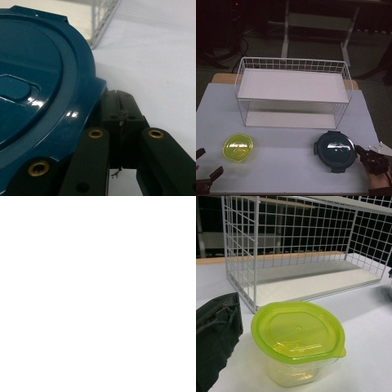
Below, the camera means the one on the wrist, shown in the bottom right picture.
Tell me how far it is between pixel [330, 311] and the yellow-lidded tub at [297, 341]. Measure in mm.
175mm
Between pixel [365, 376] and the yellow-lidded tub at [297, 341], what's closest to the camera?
The yellow-lidded tub at [297, 341]
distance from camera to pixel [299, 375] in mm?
217mm
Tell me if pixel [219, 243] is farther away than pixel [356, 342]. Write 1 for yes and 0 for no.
1
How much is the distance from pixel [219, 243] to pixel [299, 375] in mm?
1998mm
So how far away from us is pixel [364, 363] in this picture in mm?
242mm
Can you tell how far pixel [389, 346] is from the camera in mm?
278mm
